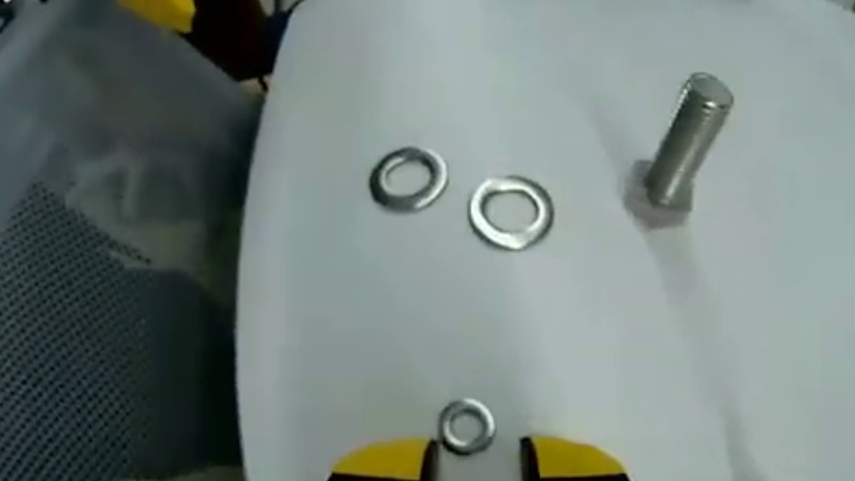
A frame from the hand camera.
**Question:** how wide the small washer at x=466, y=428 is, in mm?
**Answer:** About 20 millimeters.

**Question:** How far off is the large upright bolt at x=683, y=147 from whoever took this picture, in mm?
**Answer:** Close to 124 millimeters.

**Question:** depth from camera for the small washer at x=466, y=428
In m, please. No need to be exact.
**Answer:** 0.13 meters.

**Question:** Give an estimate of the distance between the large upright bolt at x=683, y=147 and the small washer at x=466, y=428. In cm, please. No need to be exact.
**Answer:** approx 13 centimeters

